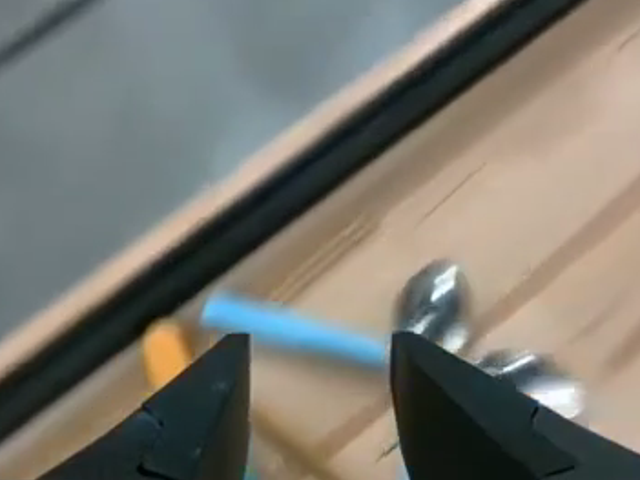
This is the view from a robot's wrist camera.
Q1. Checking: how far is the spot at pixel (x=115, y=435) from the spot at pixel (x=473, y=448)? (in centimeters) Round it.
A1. 4

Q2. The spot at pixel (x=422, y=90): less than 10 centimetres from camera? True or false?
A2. False.

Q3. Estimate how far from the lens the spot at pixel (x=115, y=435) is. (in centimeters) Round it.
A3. 7

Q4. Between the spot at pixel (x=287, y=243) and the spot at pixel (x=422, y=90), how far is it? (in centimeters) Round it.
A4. 10

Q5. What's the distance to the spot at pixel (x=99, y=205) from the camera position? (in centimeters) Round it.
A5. 133

